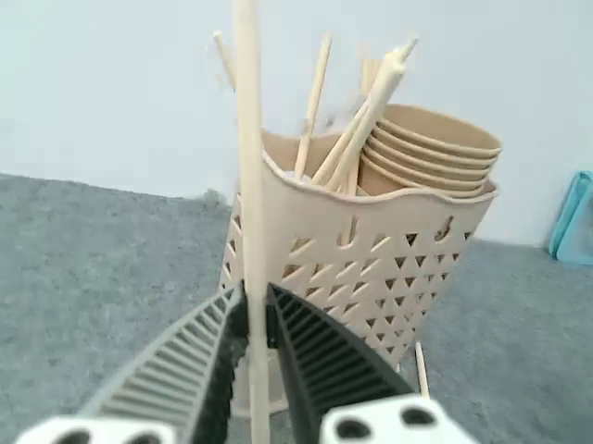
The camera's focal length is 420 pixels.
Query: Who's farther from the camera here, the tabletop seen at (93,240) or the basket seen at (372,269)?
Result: tabletop
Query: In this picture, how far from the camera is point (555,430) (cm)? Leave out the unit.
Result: 29.9
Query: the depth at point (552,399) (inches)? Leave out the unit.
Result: 12.9
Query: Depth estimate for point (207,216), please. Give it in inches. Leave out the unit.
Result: 17.6
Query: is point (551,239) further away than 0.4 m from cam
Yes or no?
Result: yes
